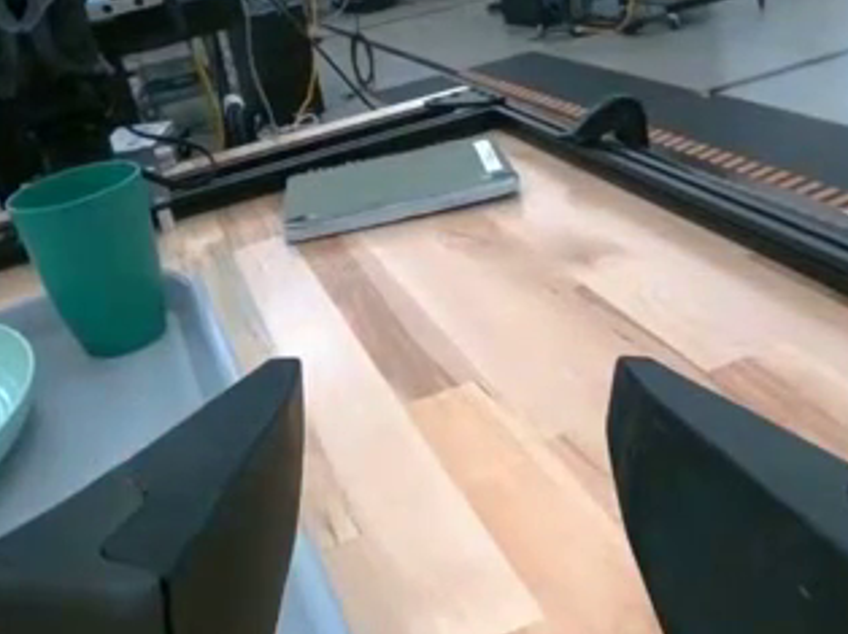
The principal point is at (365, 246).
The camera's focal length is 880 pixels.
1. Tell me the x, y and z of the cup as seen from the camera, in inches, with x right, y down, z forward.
[-6.5, -0.8, 19.3]
